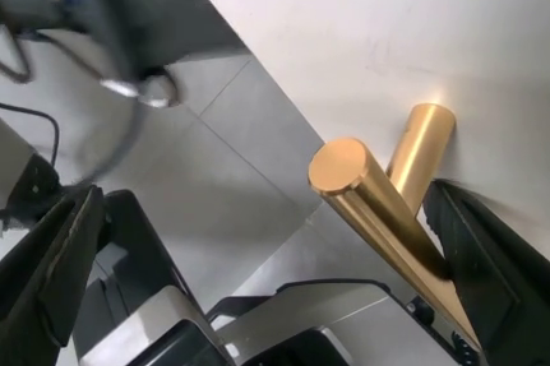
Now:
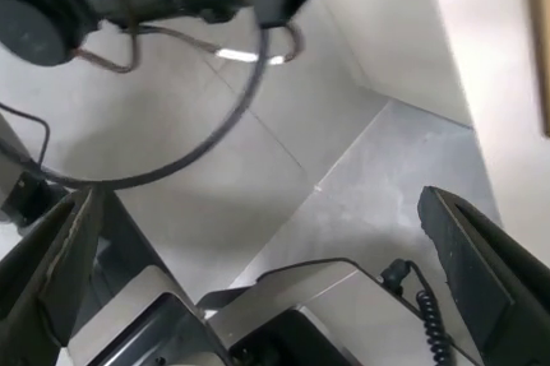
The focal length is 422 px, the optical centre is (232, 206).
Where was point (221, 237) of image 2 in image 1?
[249, 237]
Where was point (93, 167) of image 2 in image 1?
[118, 165]
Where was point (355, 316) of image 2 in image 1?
[382, 341]
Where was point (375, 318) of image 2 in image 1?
[404, 347]
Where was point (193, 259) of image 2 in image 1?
[218, 257]
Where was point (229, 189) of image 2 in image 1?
[260, 190]
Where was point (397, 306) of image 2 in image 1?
[429, 339]
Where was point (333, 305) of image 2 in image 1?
[360, 325]
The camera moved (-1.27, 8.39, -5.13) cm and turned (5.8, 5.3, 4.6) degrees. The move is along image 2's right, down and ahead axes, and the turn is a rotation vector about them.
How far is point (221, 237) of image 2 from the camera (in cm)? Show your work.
In image 1: (249, 237)
Lens distortion: small
Corrected for the turn = (249, 237) rotated by (-5.8, -5.3, -4.6) degrees = (214, 281)
Parallax in y = 281 - 237 = 44 px
Pixels from centre = 281 - 206 = 75 px
Depth = (focal length * move down - pixels from centre * move ahead) / parallax = (422 * 8.39 - 75 * (-5.13)) / 44 = (3540.58 - (-384.75)) / 44 = 3925.33 / 44 = 89.2 cm
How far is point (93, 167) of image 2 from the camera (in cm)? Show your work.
In image 1: (118, 165)
Lens distortion: small
Corrected for the turn = (118, 165) rotated by (-5.8, -5.3, -4.6) degrees = (74, 218)
Parallax in y = 218 - 167 = 51 px
Pixels from centre = 218 - 206 = 12 px
Depth = (focal length * move down - pixels from centre * move ahead) / parallax = (422 * 8.39 - 12 * (-5.13)) / 51 = (3540.58 - (-61.56)) / 51 = 3602.14 / 51 = 70.6 cm
